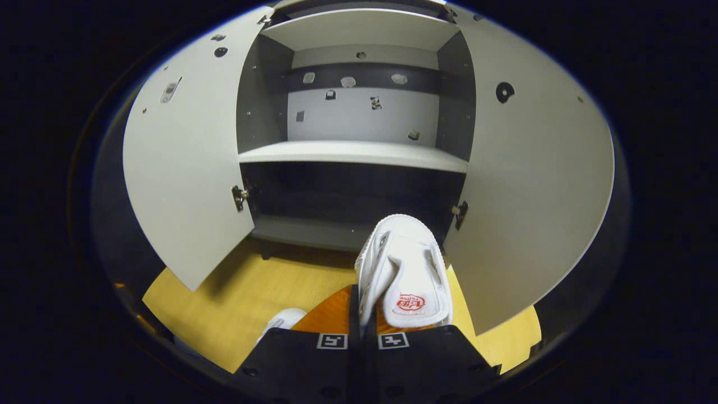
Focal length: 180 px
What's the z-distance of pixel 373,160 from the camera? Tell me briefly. About 11.0 inches from the camera.
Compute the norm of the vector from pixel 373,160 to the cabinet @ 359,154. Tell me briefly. About 1.0 inches apart.
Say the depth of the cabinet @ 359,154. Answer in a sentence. The depth is 11.1 inches.
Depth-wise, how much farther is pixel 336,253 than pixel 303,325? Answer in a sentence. It's 16.9 inches farther away.
